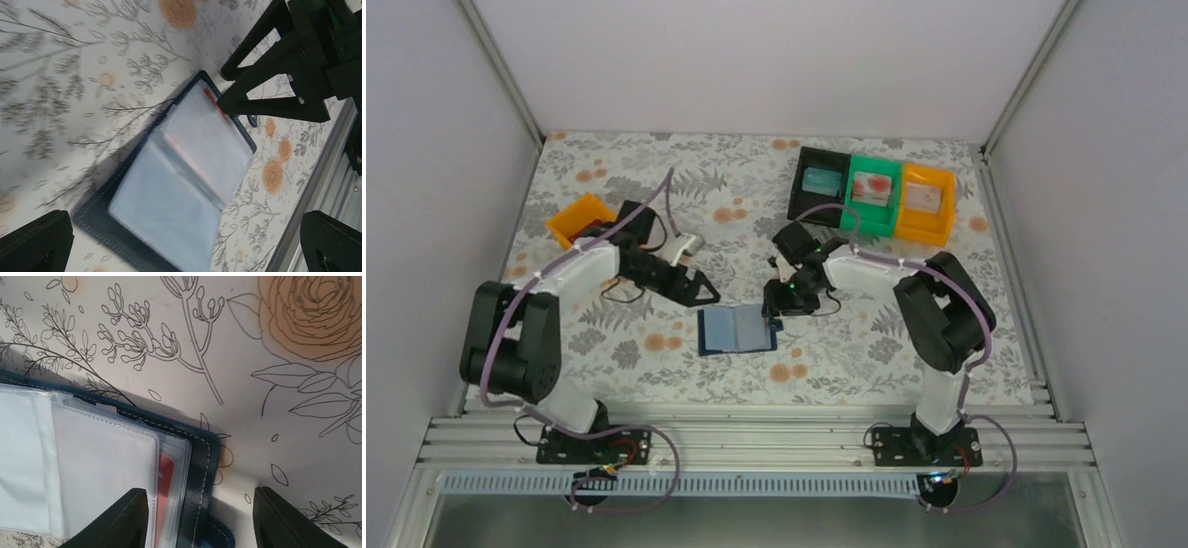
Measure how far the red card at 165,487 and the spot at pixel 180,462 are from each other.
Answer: 0.6 inches
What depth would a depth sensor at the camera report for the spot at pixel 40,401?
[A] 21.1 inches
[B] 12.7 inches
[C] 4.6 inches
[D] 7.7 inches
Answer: [C] 4.6 inches
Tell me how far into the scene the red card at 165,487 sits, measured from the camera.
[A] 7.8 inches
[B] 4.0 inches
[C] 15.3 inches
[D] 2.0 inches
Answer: [B] 4.0 inches
